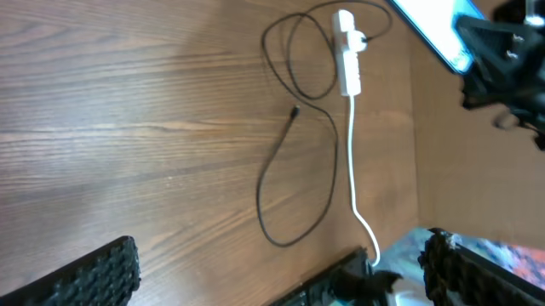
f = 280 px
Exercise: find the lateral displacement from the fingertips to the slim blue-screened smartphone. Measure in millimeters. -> It comes to 155 mm to the right.
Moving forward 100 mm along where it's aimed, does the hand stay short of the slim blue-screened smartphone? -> yes
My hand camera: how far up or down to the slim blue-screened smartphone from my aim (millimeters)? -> Target offset 75 mm up.
